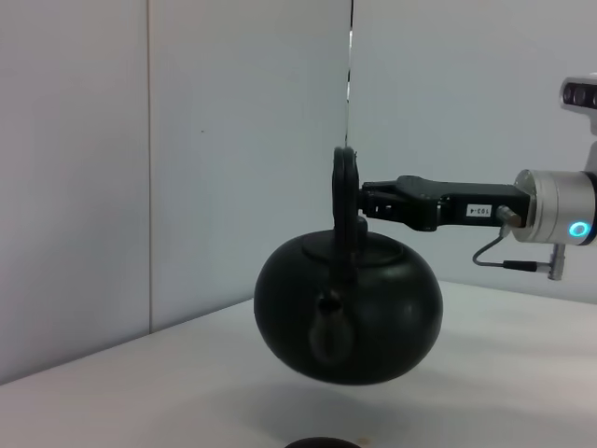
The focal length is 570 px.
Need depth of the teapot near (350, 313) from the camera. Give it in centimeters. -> 34.0
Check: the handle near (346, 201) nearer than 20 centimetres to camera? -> no
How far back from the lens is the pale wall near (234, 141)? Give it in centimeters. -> 67.8
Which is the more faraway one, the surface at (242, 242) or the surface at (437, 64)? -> surface at (437, 64)
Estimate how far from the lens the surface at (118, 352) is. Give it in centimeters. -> 54.1
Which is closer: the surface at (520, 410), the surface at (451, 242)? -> surface at (520, 410)
